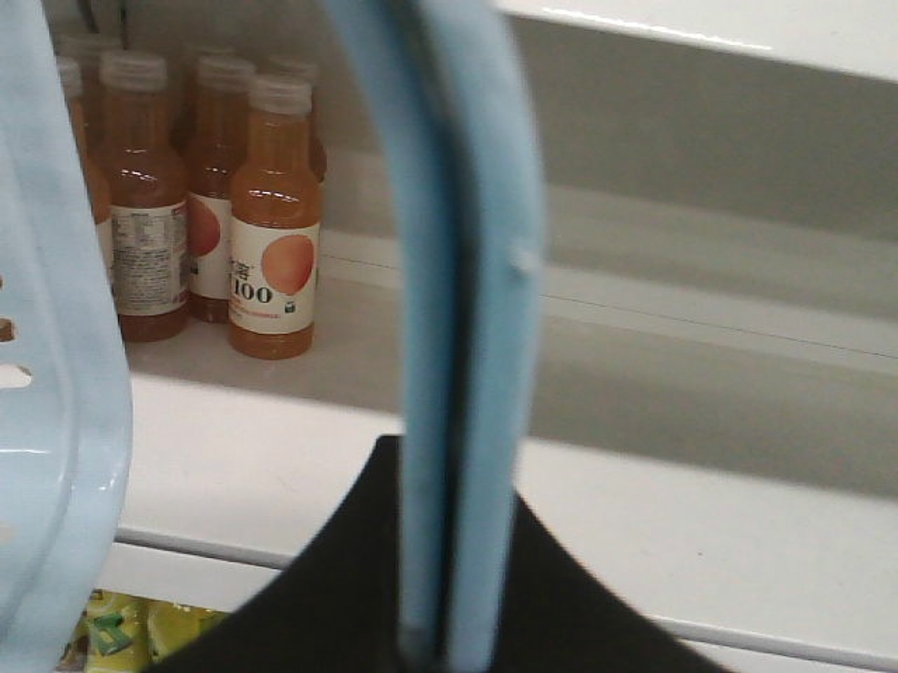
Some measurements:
### Which way should the camera turn, right or left, for the handle stand orange juice bottles at <272, 225> to still be visible after whatever is at the centre of the current view has left the frame?
left

### If the basket handle at <463, 309> were pushed toward the right edge of the photo, would it get horizontally farther from the handle stand orange juice bottles at <272, 225>?
yes

### Making a collage where they overlap and the real depth order is kept, which of the basket handle at <463, 309> or the handle stand orange juice bottles at <272, 225> goes behind?
the handle stand orange juice bottles

